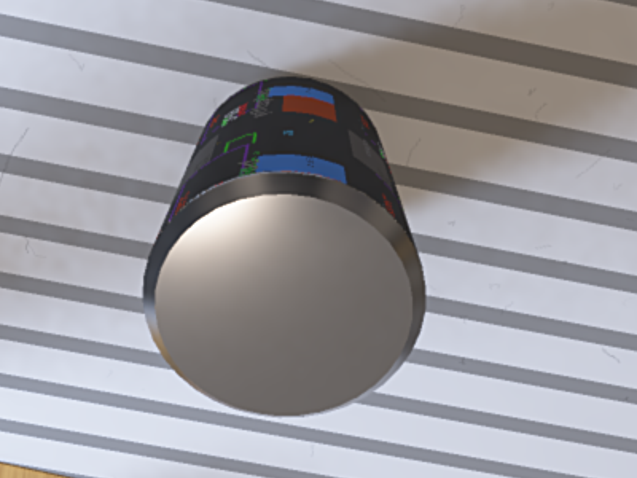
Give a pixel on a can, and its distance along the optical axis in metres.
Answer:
(285, 257), 0.173 metres

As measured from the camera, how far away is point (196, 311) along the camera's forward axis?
7.06 inches

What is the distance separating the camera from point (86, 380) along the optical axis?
322 millimetres

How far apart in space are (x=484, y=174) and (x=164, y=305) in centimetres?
15.4

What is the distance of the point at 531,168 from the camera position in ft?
0.925

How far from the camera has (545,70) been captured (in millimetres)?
266

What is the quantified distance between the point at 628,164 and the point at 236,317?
7.12 inches

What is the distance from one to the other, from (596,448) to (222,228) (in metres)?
0.255

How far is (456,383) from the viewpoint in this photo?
327 mm

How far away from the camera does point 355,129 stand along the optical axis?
0.224m

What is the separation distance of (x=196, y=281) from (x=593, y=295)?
7.79 inches

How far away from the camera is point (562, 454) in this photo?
34.6 centimetres

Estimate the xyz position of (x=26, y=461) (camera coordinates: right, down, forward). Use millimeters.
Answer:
(-146, 111, 343)

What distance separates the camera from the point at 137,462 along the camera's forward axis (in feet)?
1.131

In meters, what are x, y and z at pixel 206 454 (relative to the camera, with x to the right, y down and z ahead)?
(-0.055, 0.106, 0.343)
